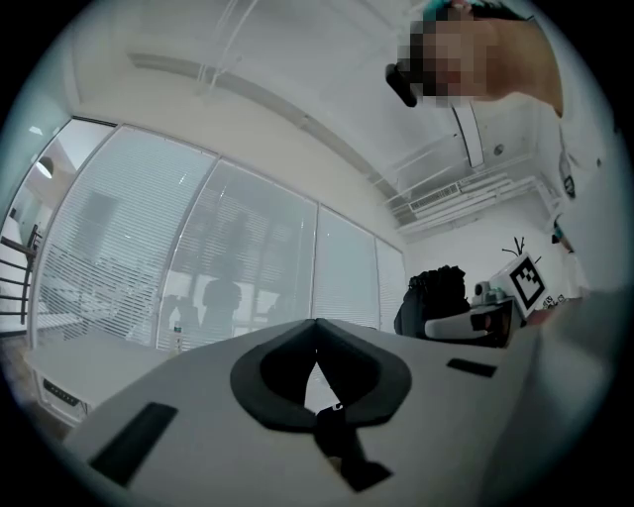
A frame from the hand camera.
1. Where along the depth axis is the point at (390, 262), counting from the camera in m?
2.43
2. Find the distance between the point at (192, 332) and the camera. (Unit: m)
0.69
3. Find the depth of the point at (387, 294). (Unit: m)
2.10
4. How far is it from the point at (390, 262) over to the point at (427, 245) in m?
1.21
5. The point at (427, 245) — depth in m?
2.80
6. Could you estimate how far the point at (322, 184) is from the camera in m?
1.83
7. Can you tell how far the point at (359, 213) is from the camera in m?
2.18
